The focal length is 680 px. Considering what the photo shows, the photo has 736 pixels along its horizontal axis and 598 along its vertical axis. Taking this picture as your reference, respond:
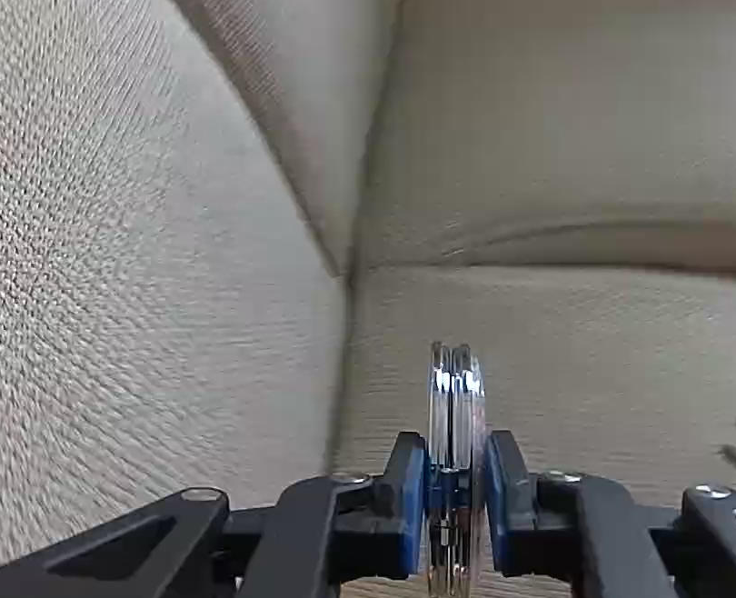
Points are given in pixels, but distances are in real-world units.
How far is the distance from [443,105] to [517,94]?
0.148 ft

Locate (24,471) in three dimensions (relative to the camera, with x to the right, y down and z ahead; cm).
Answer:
(-7.8, 3.8, 13.5)

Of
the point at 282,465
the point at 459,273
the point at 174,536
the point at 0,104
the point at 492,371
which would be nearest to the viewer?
the point at 174,536

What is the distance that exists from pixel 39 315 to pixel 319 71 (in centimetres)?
22.7

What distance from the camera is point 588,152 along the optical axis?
1.145 ft

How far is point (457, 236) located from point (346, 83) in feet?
0.373

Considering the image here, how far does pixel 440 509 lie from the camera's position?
0.127 metres

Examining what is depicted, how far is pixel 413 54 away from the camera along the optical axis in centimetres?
44.2

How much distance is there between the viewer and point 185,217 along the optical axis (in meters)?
0.216

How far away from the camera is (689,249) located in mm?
313

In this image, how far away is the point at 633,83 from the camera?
14.83 inches

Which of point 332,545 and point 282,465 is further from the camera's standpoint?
point 282,465

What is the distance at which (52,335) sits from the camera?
0.152 metres

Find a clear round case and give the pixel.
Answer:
[454,434]

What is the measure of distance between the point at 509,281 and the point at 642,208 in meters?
0.081

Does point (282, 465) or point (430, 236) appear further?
point (430, 236)

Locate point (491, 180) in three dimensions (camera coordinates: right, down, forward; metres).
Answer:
(0.065, -0.063, 0.351)

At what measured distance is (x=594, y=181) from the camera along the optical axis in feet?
1.101
